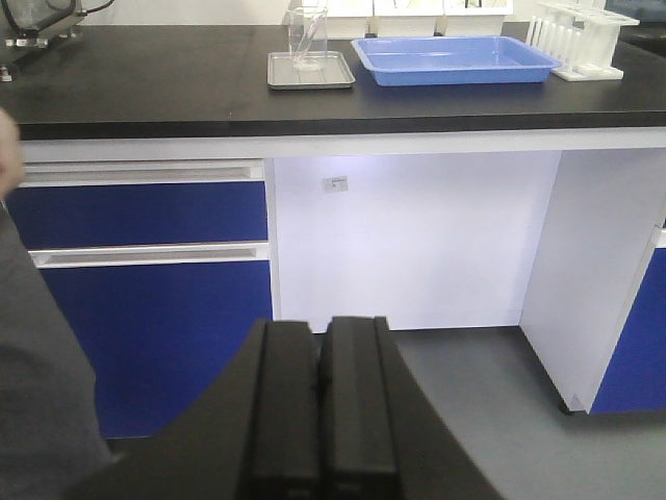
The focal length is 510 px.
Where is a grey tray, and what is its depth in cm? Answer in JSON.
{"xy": [334, 75], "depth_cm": 89.7}
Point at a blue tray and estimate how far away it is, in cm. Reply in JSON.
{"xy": [495, 67], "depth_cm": 83.1}
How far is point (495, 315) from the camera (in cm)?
135.1
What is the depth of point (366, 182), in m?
1.150
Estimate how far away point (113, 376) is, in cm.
93.1
